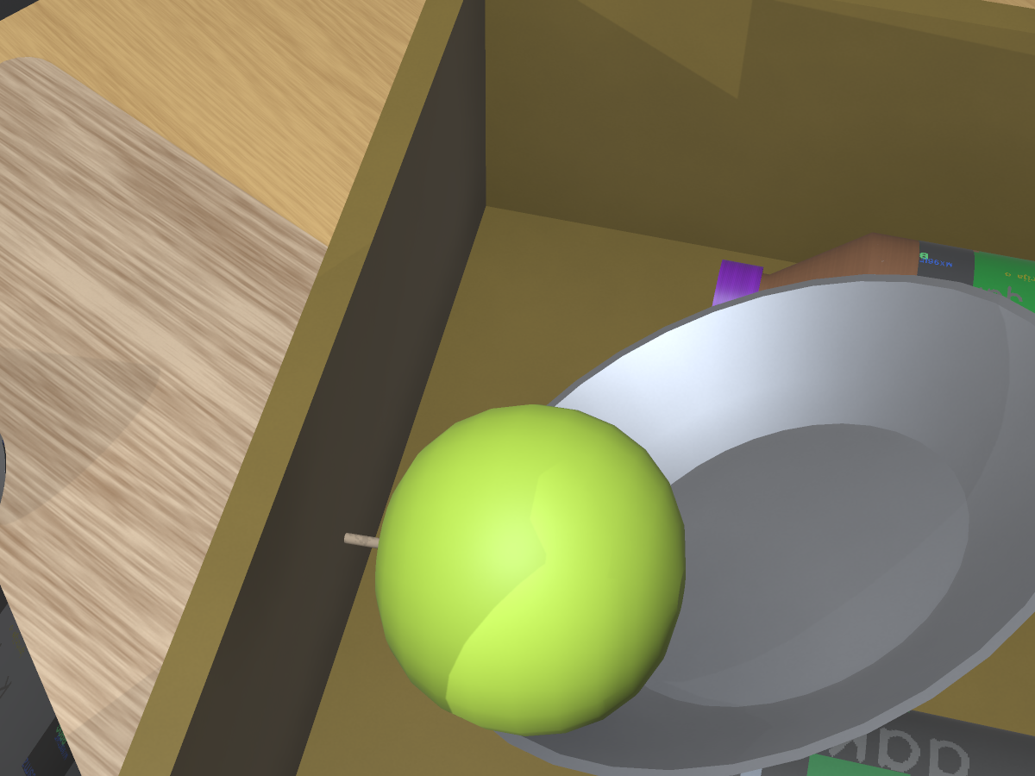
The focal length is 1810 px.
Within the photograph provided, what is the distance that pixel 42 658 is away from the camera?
0.535 m

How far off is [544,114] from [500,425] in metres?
0.222

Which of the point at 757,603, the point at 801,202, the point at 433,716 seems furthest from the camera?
the point at 801,202

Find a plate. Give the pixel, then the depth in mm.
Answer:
[822, 515], 461 mm

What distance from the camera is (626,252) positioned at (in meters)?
0.629

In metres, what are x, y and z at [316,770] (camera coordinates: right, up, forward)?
(-0.057, -0.108, 0.512)

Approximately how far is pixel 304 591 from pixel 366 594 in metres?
0.071

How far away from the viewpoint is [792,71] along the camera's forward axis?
559mm

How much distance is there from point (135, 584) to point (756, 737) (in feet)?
0.744

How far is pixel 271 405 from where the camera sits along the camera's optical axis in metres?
0.443

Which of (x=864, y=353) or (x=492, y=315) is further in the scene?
(x=492, y=315)

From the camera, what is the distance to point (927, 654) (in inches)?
15.84

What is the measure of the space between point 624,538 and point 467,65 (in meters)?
0.219

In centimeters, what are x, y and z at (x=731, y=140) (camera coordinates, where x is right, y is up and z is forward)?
(6.9, 8.0, 58.8)

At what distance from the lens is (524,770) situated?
20.18 inches

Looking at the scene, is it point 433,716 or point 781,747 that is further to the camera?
point 433,716

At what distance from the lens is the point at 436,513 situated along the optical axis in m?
0.387

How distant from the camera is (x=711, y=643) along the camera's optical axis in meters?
0.443
